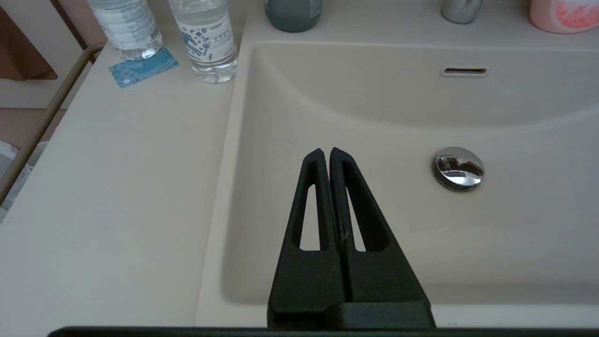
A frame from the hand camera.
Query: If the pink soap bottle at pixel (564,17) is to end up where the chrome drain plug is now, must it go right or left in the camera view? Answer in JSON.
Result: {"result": "left"}
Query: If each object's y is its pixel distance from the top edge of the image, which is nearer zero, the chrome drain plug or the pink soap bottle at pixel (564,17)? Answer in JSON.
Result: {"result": "the pink soap bottle"}
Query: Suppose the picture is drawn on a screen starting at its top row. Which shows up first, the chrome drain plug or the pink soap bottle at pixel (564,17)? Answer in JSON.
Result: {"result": "the pink soap bottle"}
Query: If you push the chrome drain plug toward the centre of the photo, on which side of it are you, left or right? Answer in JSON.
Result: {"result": "right"}
